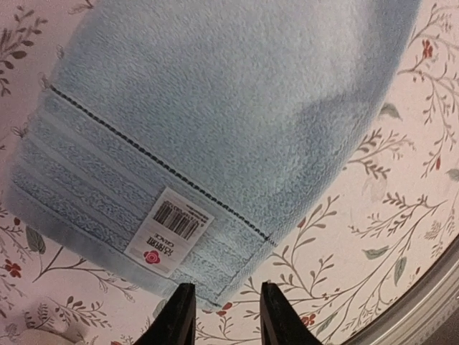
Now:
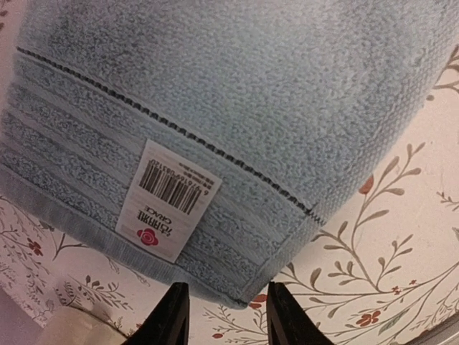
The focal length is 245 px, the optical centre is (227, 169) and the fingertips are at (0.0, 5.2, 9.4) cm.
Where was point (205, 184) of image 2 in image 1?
[202, 219]
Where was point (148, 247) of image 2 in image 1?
[149, 265]
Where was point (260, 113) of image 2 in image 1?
[243, 177]
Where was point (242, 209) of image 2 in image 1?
[224, 236]
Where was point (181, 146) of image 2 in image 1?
[189, 194]
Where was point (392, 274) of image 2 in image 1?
[321, 284]
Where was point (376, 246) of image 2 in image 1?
[308, 263]
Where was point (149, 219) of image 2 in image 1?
[156, 243]
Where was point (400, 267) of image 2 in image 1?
[326, 278]
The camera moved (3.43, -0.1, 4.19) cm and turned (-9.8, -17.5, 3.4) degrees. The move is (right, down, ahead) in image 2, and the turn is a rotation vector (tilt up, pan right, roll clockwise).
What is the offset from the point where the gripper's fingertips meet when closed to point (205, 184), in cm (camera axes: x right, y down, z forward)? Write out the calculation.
Match in image 1: (202, 219)
Lens distortion: small
Without the rotation = (202, 219) rotated by (9.8, 17.5, -3.4) degrees = (279, 176)
Disparity in x = 279 − 205 = 74 px
Pixels from centre = 279 − 227 = 52 px
Depth = (focal length × move right − pixels from centre × move ahead) ÷ disparity = (245 × 3.43 − 52 × 4.19) ÷ 74 = (840.35 − 217.88) ÷ 74 = 622.47 ÷ 74 = 8.4 cm
Right of the camera = (x − centre x) × depth ÷ focal length = (205 − 227) × 8.4 ÷ 245 = -0.8 cm
Down from the camera = (y − centre y) × depth ÷ focal length = (184 − 169) × 8.4 ÷ 245 = 0.5 cm
Offset = (right, down, depth) − fingertips = (-0.8, 0.5, 8.4) − (0.0, 5.2, 9.4) = (-0.8, -4.7, -1.0) cm
Would closing now pinch that exact spot? no
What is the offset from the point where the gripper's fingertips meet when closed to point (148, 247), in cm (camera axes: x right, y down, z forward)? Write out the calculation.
Match in image 1: (149, 265)
Lens distortion: large, but it has little effect on this depth
Without the rotation = (149, 265) rotated by (9.8, 17.5, -3.4) degrees = (232, 218)
Disparity in x = 232 − 148 = 84 px
Pixels from centre = 232 − 227 = 5 px
Depth = (focal length × move right − pixels from centre × move ahead) ÷ disparity = (245 × 3.43 − 5 × 4.19) ÷ 84 = (840.35 − 20.95) ÷ 84 = 819.4 ÷ 84 = 9.8 cm
Right of the camera ≈ -3.4 cm
Down from the camera ≈ 3.3 cm
Offset = (right, down, depth) − fingertips = (-3.4, 3.3, 9.8) − (0.0, 5.2, 9.4) = (-3.4, -1.9, 0.4) cm
Would closing now pinch that exact spot? maybe
